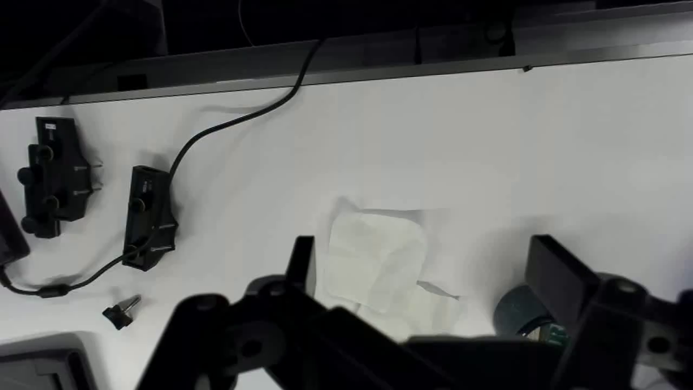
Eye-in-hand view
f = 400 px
- If I'm looking through this camera, how far away is the crumpled tissue located at (377, 260) (centimetres)? If it isn't there, say 'absent'.
- Close to 49.3 centimetres.
- Judge whether point (498, 161) lies more than 70 centimetres away from the camera.
- No.
